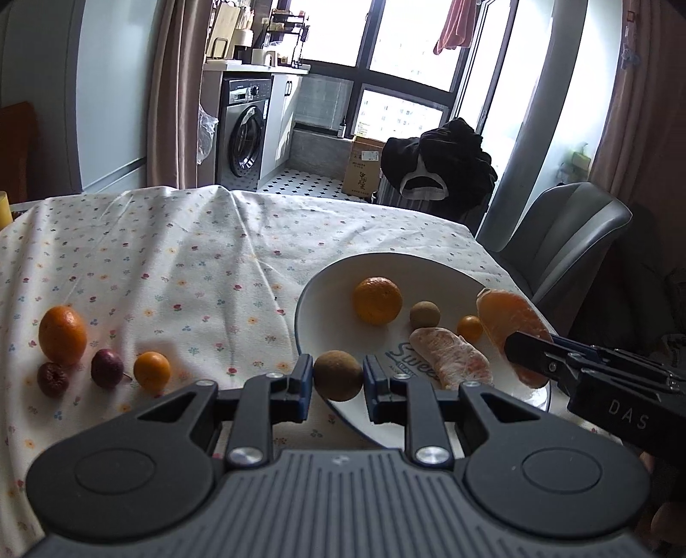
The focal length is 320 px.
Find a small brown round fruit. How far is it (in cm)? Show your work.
Position in the image: (337, 372)
Opposite edges: (337, 350), (337, 401)
Size in pixels = 401 − 350 = 51 px
Physical size ≈ 2.2 cm
Distance from the camera = focal length × physical size ÷ size in pixels = 320 × 2.2 ÷ 51 = 13.8 cm
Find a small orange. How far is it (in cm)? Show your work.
Position in the image: (377, 299)
Opposite edges: (366, 278), (388, 322)
Size in pixels = √((388 − 366)² + (322 − 278)²) = 49 px
Physical size ≈ 3.9 cm
Distance from the camera = focal length × physical size ÷ size in pixels = 320 × 3.9 ÷ 49 = 25.5 cm
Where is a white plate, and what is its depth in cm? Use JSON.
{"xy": [327, 322], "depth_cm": 23.4}
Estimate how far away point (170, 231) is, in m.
0.305
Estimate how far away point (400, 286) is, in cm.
29.0
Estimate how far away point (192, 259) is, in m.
0.290
